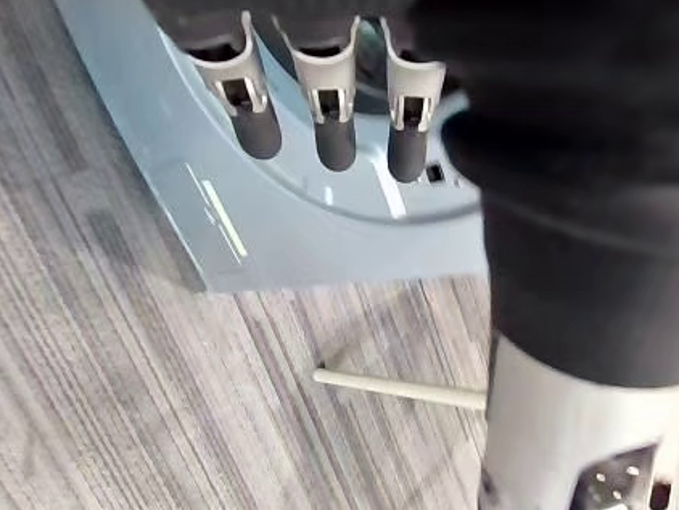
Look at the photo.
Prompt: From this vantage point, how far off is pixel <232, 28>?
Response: Approximately 9.2 cm.

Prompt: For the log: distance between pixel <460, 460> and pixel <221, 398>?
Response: Approximately 61.7 cm.

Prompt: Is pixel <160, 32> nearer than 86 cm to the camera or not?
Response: Yes.

